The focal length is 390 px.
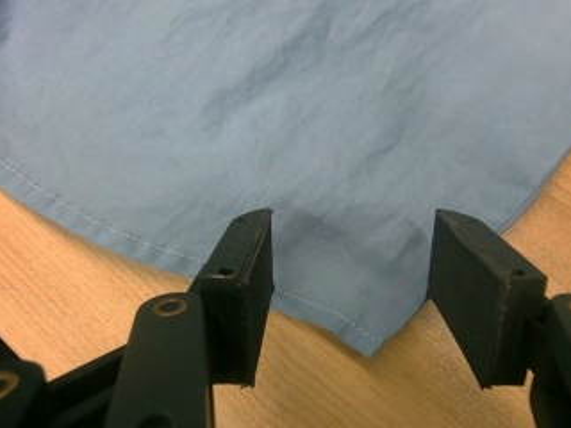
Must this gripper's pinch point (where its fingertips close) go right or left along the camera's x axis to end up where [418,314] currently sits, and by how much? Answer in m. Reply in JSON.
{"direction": "right", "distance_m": 0.023}

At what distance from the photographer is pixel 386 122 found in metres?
0.129

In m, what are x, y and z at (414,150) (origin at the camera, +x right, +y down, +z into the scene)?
(0.043, -0.021, 0.126)

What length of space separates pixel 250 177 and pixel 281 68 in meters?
0.041

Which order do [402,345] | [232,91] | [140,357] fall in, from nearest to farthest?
[140,357] < [402,345] < [232,91]

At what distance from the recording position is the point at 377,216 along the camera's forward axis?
123 millimetres

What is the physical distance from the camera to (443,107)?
12.8 centimetres

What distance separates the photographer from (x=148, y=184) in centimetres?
13.3

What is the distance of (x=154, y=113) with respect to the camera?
13.8cm

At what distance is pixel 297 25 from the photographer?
13.9cm

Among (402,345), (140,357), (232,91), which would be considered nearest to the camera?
(140,357)

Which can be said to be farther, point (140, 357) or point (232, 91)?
point (232, 91)

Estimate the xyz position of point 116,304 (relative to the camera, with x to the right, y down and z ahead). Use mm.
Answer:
(-53, 28, 126)

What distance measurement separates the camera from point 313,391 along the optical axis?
0.380 feet

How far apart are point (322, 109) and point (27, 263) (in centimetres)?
10.9

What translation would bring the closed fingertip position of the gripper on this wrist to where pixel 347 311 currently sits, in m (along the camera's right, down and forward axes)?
(0.001, 0.022, 0.008)

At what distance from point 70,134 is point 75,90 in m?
0.017

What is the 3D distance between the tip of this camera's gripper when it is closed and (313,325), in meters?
0.029

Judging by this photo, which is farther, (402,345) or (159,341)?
(402,345)

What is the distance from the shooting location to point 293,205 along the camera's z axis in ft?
0.413

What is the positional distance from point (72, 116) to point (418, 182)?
0.121m

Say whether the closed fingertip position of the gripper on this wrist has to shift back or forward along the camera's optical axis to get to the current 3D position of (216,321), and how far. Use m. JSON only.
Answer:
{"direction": "back", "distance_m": 0.039}

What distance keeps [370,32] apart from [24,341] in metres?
0.153

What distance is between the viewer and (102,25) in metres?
0.147

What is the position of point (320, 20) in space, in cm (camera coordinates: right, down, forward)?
(1.3, -7.0, 13.9)

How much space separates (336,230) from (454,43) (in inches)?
3.13
